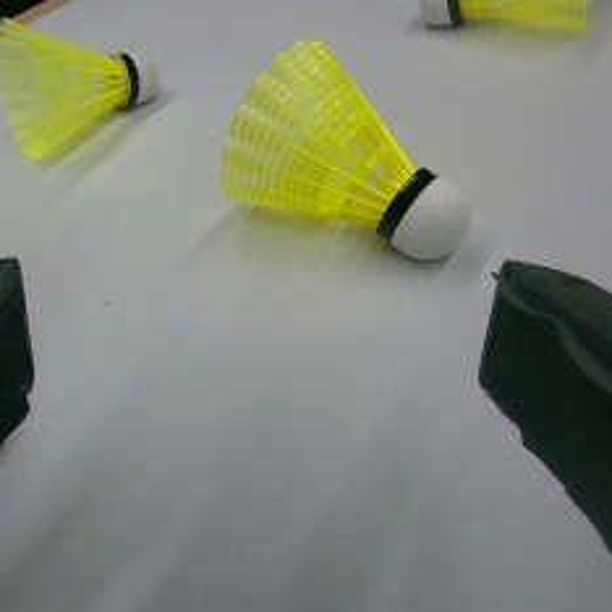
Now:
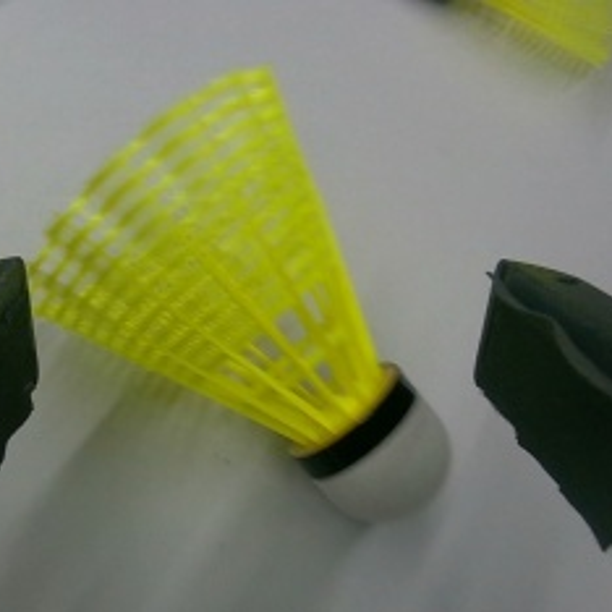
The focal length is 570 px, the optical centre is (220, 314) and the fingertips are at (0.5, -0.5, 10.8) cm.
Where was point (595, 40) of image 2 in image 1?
[574, 18]
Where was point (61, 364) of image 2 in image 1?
[238, 245]
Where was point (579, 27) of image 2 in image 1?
[565, 8]
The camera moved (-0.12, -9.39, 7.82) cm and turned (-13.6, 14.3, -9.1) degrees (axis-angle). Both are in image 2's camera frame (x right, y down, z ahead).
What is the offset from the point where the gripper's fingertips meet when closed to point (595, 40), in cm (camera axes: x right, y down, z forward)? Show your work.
In image 1: (574, 18)
Lens distortion: small
Corrected for the turn = (574, 18) rotated by (13.6, -14.3, 9.1) degrees = (487, -71)
Shift in y = -71 - 40 = -111 px
Pixels from centre = -71 - 314 = -385 px
Depth = (focal length · move down - pixels from centre · move ahead) / shift = (570 · (-9.39) - (-385) · 7.82) / (-111) = (-5352.3 - (-3010.7)) / (-111) = -2341.6 / (-111) = 21.1 cm
Right of the camera ≈ 14.1 cm
Down from the camera ≈ -10.3 cm
Offset = (right, down, depth) - fingertips = (14.1, -10.3, 21.1) - (0.5, -0.5, 10.8) = (13.6, -9.8, 10.3) cm
Would the fingertips close on that exact spot? no
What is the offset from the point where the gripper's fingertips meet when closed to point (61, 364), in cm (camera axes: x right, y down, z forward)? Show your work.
In image 1: (238, 245)
Lens distortion: small
Corrected for the turn = (238, 245) rotated by (13.6, -14.3, 9.1) degrees = (114, 90)
Shift in y = 90 - 364 = -274 px
Pixels from centre = 90 - 314 = -224 px
Depth = (focal length · move down - pixels from centre · move ahead) / shift = (570 · (-9.39) - (-224) · 7.82) / (-274) = (-5352.3 - (-1751.68)) / (-274) = -3600.62 / (-274) = 13.1 cm
Right of the camera = (x - centre x) · depth / focal length = (61 - 220) · 13.1 / 570 = -3.7 cm
Down from the camera = (y - centre y) · depth / focal length = (364 - 314) · 13.1 / 570 = 1.1 cm
Offset = (right, down, depth) - fingertips = (-3.7, 1.1, 13.1) - (0.5, -0.5, 10.8) = (-4.2, 1.6, 2.3) cm
Would the fingertips close on that exact spot? no
